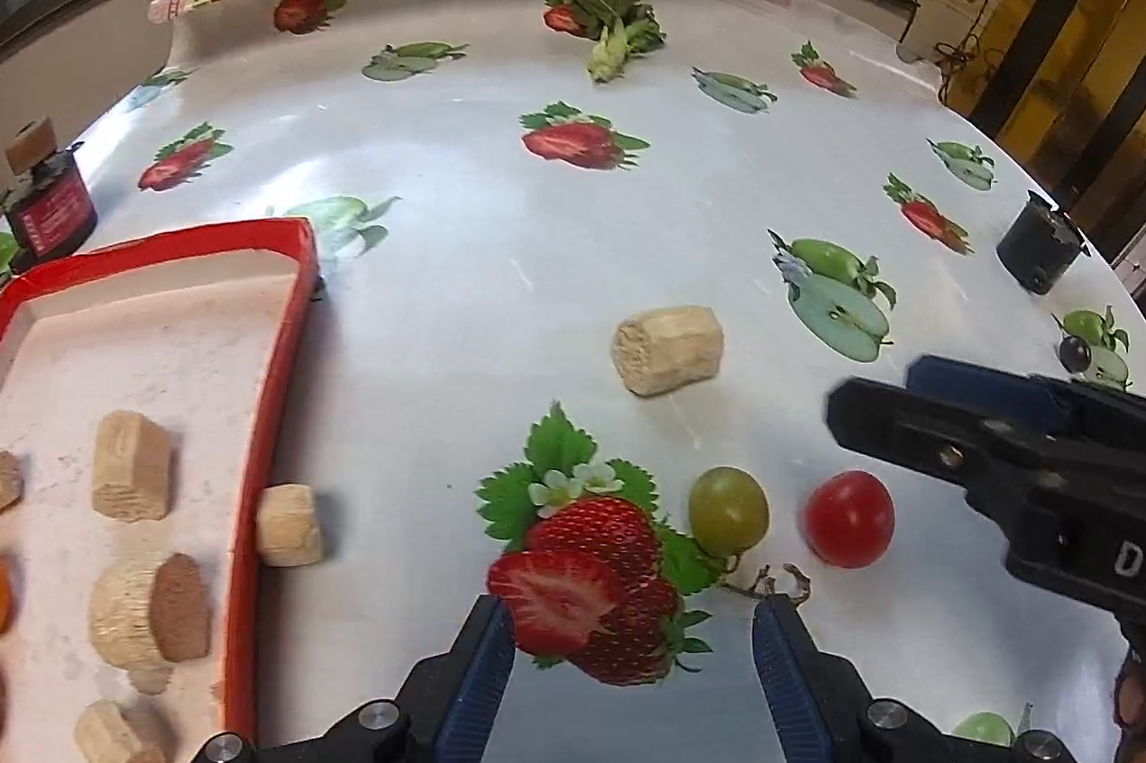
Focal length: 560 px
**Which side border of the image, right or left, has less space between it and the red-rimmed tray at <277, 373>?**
left

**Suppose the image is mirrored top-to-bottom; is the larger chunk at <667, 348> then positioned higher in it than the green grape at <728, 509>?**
no

